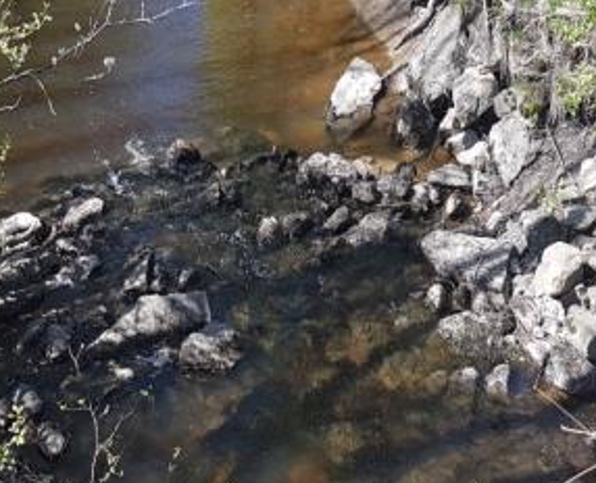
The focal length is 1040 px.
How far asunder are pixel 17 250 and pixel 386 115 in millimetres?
4534

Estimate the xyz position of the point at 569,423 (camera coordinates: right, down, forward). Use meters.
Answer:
(1.98, 1.33, 7.67)

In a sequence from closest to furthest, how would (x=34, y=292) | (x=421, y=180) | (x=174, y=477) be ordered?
(x=174, y=477)
(x=34, y=292)
(x=421, y=180)

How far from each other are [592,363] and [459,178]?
9.75ft

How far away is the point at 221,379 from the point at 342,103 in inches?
190

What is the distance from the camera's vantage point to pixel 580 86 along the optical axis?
8622mm

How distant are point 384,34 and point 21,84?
4694 millimetres

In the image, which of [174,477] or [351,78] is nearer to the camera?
[174,477]

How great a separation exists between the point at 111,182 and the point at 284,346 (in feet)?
10.6

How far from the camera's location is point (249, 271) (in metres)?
9.43

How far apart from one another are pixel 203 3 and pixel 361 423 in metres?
8.50

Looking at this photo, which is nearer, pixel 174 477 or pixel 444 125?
pixel 174 477

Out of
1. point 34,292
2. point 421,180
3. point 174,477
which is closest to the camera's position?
point 174,477

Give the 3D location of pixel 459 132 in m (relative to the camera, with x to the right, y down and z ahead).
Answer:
(1.70, -1.16, 11.08)

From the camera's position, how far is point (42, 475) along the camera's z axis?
7173 millimetres

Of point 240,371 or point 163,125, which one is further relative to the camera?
point 163,125

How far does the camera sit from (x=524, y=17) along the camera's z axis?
36.0ft

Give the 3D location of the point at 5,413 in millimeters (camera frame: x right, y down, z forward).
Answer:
(-2167, 1272, 7617)

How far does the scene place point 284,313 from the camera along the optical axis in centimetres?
891

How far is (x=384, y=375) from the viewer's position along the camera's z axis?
8.26 m

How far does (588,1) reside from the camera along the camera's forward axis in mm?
7794

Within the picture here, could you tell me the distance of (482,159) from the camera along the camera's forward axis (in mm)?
10502

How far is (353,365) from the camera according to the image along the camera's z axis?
8.38 meters
